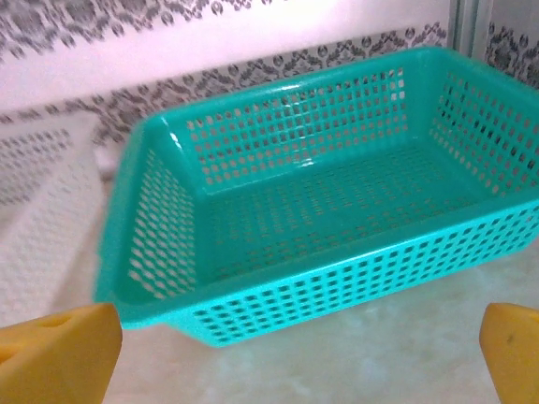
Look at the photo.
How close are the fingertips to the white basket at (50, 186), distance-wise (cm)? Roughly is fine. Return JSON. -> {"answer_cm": 31}
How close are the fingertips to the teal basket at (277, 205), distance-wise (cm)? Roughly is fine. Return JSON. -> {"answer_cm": 31}
